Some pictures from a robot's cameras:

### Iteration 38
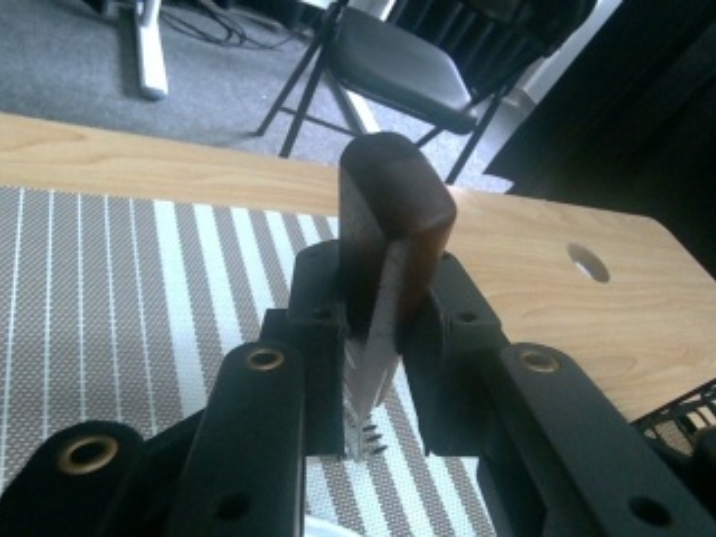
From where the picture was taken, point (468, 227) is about 41.0 cm away.
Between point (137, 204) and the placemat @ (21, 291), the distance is 7.7 cm.
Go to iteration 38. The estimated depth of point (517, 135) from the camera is 149.5 cm.

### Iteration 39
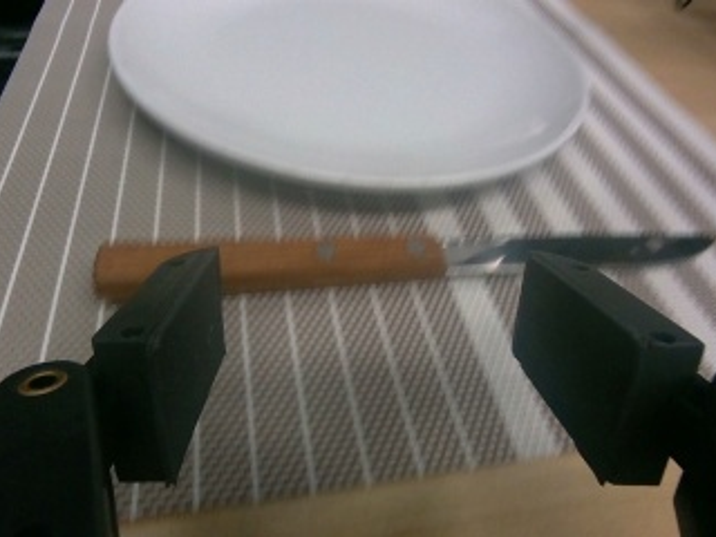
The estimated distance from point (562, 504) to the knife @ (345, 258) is 8.1 cm.
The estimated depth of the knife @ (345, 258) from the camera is 14.0 cm.
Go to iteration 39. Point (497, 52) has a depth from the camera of 24.2 cm.
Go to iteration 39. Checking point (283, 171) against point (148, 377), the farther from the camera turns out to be point (283, 171).
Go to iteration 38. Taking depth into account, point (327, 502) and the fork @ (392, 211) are 17.0 cm apart.
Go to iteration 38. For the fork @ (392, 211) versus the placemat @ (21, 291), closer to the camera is the fork.
